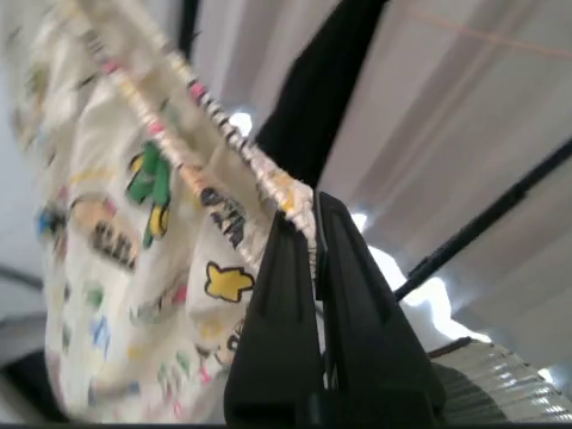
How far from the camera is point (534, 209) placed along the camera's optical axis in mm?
1009

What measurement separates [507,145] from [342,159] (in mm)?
475

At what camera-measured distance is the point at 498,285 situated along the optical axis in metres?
1.19

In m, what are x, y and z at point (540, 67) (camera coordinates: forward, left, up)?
(0.837, -0.551, 0.319)

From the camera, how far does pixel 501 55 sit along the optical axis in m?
0.87

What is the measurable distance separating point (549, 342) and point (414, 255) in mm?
465

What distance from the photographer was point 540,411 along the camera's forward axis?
0.77m

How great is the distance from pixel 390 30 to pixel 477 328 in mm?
951

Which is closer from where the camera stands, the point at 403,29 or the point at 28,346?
the point at 28,346

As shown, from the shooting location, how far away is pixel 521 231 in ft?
3.48

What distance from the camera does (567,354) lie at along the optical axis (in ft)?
3.77

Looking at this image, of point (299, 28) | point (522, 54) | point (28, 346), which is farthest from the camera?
point (299, 28)

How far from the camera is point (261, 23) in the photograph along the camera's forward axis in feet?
4.01

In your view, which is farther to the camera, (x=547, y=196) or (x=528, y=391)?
(x=547, y=196)

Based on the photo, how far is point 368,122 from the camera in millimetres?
1143

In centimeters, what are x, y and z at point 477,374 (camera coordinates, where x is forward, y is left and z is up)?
(82.9, -41.1, -34.5)

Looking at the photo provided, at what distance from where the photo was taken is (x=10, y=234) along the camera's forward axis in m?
1.01

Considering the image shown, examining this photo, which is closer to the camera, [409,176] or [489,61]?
[489,61]

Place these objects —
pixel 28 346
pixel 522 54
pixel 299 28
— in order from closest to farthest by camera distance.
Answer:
pixel 28 346 < pixel 522 54 < pixel 299 28

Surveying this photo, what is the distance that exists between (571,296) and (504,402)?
43.1 centimetres

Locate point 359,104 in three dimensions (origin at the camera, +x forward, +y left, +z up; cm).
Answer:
(112.6, -21.3, 32.1)

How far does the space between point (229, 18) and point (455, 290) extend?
118.9 centimetres

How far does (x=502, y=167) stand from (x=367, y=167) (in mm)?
378
